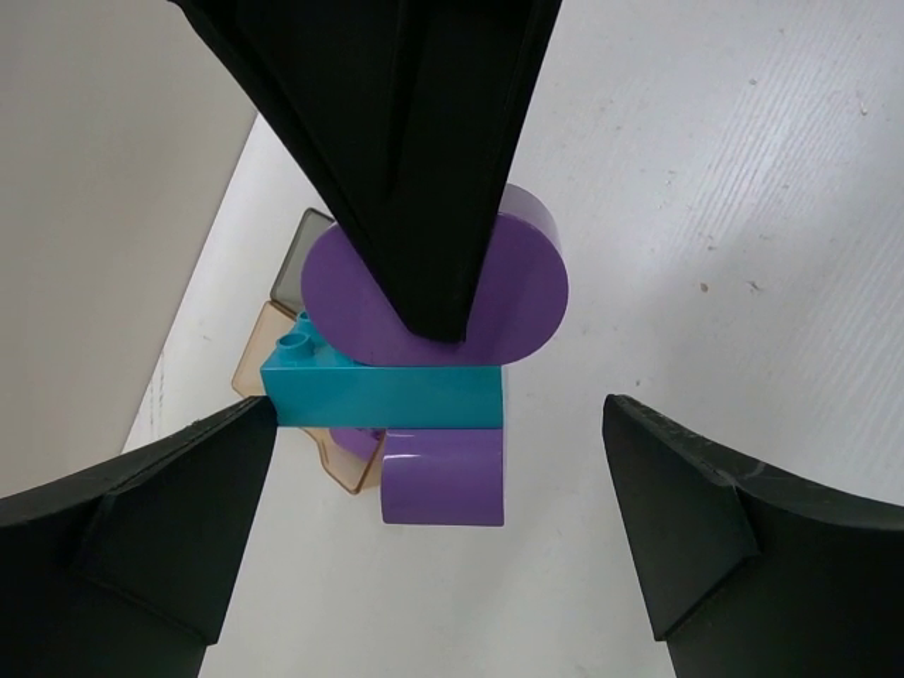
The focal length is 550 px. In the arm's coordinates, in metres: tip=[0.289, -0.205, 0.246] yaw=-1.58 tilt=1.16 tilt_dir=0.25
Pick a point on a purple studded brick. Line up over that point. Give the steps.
Purple studded brick: at (444, 473)
Spot straight below the gripper: (434, 407)
Gap right in the picture ≈ 0.005 m
Gap up in the picture ≈ -0.018 m
Picture right, in the arm's axes = (cos(yaw), sin(yaw)) = (cos(-1.58), sin(-1.58)) = (-0.009, -1.000)
Picture up, in the arm's axes = (-sin(yaw), cos(yaw)) = (1.000, -0.009)
Move = gap right · picture right + gap up · picture up = 0.005 · (-0.009, -1.000) + (-0.018) · (1.000, -0.009) = (-0.018, -0.005) m
Goal = tip + move = (0.289, -0.205) + (-0.018, -0.005) = (0.271, -0.210) m
Length of the move = √((-0.018)² + (-0.005)²) = 0.019 m
Lined up before the move (within 0.02 m)? 0.019 < 0.02, so yes
